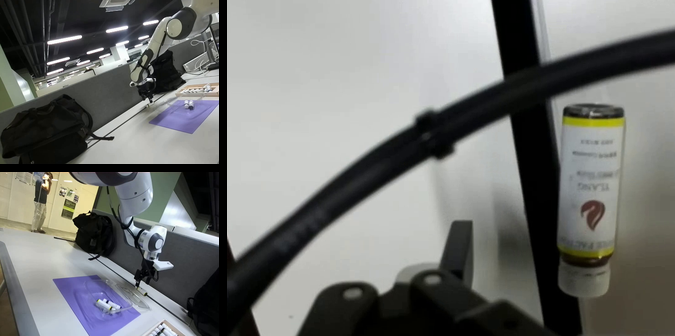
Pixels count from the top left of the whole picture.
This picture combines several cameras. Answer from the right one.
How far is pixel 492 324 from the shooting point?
0.089m

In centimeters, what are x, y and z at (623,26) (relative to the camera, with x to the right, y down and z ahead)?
(6.8, -5.6, 17.3)

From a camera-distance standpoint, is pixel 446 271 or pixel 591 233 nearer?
pixel 446 271

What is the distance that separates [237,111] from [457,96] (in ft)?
0.352

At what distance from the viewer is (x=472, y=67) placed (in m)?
0.193

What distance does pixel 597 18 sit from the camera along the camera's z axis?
0.575 ft

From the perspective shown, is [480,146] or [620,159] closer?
[620,159]

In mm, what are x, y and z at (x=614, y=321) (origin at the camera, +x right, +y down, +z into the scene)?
(76, 72, 202)

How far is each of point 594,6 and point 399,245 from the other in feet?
0.452

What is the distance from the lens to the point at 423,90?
0.660ft

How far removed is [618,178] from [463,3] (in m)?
0.095

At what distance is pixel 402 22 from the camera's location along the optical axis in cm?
19.7

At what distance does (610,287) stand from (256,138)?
18.0 centimetres

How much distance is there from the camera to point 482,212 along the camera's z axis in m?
0.207

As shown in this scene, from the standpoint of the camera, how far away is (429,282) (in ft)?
0.376

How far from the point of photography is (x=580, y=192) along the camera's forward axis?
170 mm

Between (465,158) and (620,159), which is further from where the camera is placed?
(465,158)
